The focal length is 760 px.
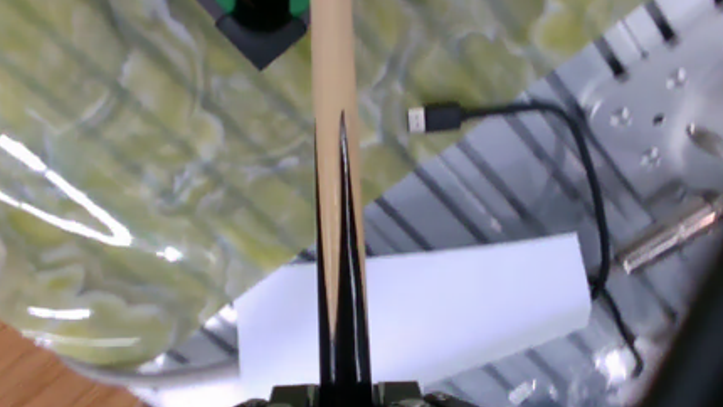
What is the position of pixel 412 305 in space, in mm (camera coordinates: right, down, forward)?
(39, 78, 579)

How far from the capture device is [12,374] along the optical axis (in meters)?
1.954

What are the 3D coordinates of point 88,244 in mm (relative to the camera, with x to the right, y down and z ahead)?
(-218, 33, 605)

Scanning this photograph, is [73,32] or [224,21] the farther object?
[73,32]

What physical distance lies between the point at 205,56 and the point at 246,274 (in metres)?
0.196

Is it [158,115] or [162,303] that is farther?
[162,303]

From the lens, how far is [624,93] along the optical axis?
0.551 m

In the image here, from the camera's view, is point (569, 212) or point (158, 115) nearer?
point (158, 115)

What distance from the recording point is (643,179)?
59.3 centimetres

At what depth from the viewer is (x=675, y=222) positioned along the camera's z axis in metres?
0.564

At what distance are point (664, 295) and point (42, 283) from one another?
0.529m

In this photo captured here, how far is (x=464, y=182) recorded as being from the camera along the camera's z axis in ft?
1.955

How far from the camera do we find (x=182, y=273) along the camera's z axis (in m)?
0.628

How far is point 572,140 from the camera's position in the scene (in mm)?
582

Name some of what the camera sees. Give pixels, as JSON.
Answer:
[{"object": "black cable", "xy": [585, 145]}, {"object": "stick", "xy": [332, 42]}]

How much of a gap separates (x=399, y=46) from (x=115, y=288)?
310mm

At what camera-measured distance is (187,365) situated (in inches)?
27.14

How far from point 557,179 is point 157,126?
309mm
